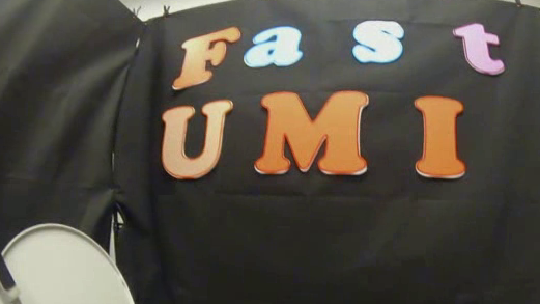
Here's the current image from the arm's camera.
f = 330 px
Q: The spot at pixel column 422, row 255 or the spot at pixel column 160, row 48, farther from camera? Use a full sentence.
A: Of the pair the spot at pixel column 422, row 255 and the spot at pixel column 160, row 48, the one farther out is the spot at pixel column 160, row 48.
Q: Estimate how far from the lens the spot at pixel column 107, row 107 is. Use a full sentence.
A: Looking through the camera, the spot at pixel column 107, row 107 is about 142.0 centimeters away.
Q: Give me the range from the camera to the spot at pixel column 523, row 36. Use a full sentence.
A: Looking through the camera, the spot at pixel column 523, row 36 is about 100.8 centimeters away.
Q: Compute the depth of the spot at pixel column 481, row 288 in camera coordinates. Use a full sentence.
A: The spot at pixel column 481, row 288 appears at a camera distance of 79.6 centimeters.
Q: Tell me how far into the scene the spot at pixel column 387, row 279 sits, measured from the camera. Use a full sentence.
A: The distance between the lens and the spot at pixel column 387, row 279 is 91.4 centimeters.
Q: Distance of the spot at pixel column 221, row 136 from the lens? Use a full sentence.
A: Seen from the camera, the spot at pixel column 221, row 136 lies at a depth of 127.5 centimeters.
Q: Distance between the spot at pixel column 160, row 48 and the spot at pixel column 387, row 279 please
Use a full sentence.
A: The estimated distance from the spot at pixel column 387, row 279 to the spot at pixel column 160, row 48 is 158.2 centimeters.
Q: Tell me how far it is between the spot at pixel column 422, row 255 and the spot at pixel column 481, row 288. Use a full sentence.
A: In the real scene, the spot at pixel column 422, row 255 and the spot at pixel column 481, row 288 are separated by 23.8 centimeters, point to point.
